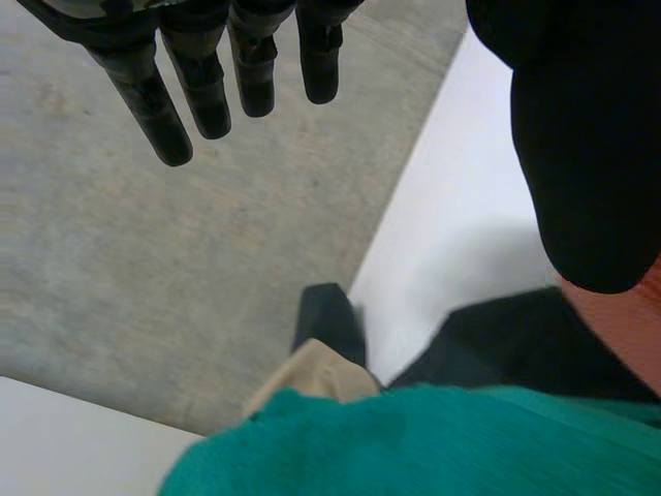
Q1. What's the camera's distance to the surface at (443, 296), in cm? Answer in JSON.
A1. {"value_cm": 30.9}

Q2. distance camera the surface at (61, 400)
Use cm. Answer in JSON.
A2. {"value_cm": 47.6}

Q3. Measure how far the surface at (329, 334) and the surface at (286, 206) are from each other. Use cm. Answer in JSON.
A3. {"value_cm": 19.2}

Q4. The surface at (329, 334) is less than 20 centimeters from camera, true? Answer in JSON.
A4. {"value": false}

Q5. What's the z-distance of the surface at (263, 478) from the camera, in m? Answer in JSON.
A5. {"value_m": 0.206}

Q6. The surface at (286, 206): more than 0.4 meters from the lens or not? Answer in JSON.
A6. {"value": true}

